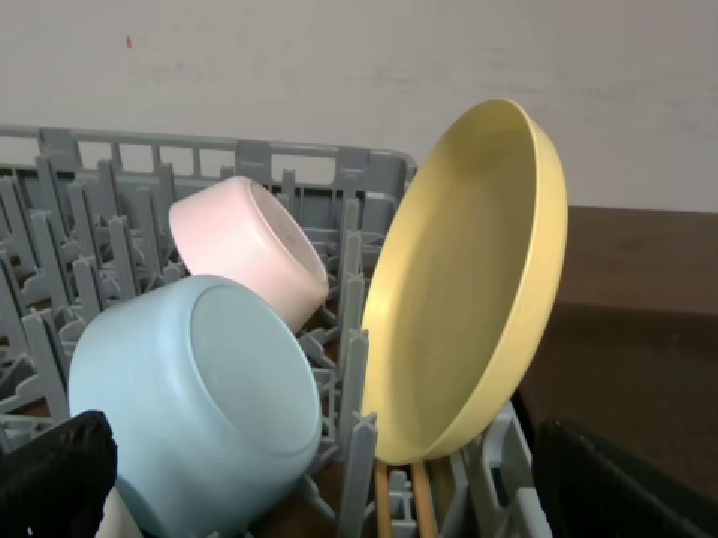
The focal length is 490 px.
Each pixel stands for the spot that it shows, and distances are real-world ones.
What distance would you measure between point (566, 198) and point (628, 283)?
36.8 cm

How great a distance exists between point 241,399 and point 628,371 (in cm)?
31.3

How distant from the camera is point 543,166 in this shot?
0.183 metres

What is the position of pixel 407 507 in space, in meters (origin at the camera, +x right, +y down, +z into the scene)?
(0.024, 0.120, 0.246)

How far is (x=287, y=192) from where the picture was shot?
46.5 centimetres

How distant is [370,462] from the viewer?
0.199m

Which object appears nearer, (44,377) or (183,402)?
(183,402)

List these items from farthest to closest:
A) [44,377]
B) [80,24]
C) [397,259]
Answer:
[80,24]
[397,259]
[44,377]

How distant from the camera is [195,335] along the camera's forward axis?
18.5 centimetres

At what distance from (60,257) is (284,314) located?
0.594 ft

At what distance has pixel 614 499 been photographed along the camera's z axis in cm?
7.5

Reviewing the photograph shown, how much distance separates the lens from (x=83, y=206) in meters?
0.365

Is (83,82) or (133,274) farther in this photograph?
(83,82)

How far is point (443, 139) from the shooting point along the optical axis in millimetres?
300

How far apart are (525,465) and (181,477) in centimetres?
12.2

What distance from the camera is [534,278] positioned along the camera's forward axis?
0.168m

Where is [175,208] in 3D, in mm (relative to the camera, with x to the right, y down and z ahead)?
(-113, -37, 290)

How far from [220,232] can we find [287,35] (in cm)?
34.5

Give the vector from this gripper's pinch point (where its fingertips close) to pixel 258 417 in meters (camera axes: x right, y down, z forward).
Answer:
(-0.031, 0.025, 0.094)

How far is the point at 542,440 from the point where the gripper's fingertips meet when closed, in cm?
4.4

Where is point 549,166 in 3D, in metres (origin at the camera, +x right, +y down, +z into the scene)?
(0.070, -0.038, 0.185)

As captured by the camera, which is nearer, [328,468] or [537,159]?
[537,159]

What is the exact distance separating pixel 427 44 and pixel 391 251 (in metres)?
0.318

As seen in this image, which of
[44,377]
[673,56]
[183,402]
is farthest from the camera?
[673,56]

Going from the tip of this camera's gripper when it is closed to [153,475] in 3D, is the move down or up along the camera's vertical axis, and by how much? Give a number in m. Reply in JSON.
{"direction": "down", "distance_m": 0.039}

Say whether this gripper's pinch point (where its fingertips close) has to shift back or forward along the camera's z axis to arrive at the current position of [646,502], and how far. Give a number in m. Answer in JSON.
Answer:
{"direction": "back", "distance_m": 0.027}

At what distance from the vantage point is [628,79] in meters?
0.580
